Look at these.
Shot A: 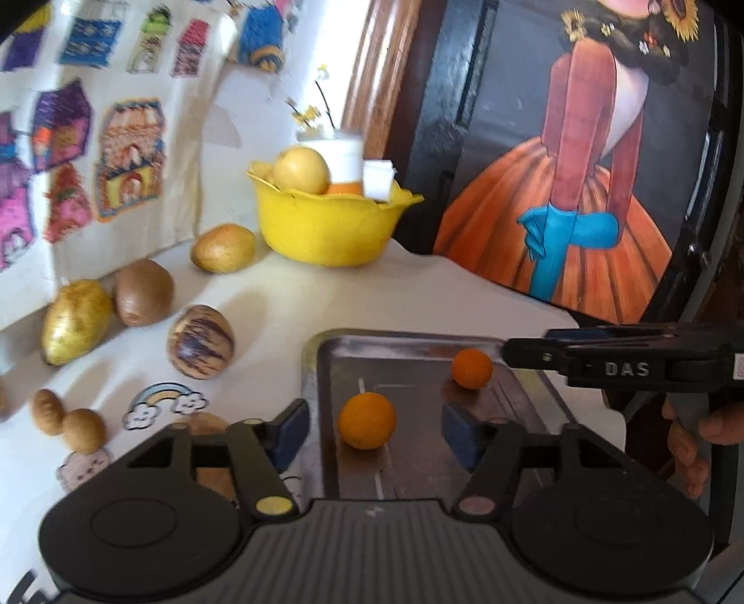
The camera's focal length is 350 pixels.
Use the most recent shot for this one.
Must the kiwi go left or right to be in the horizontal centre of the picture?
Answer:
Right
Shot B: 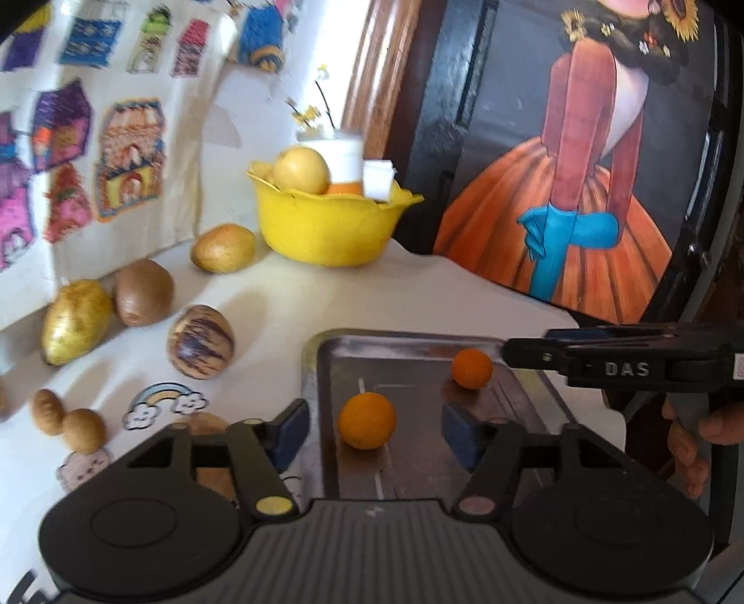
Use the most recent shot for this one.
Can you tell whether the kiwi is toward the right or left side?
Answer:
Left
